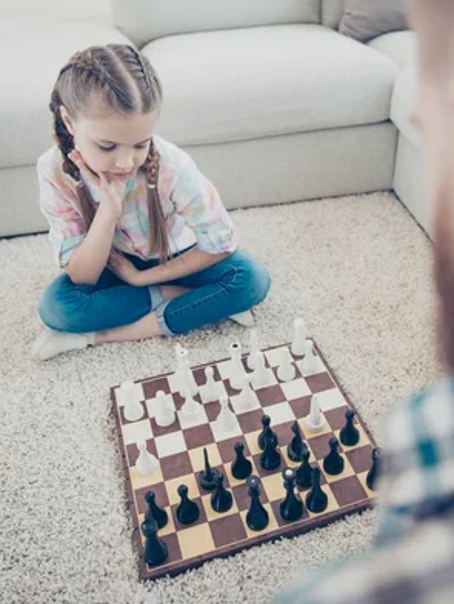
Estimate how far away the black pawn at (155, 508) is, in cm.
118.7
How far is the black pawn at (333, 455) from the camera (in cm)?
129.1
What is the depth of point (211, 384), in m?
1.468
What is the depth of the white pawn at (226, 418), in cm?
137.9
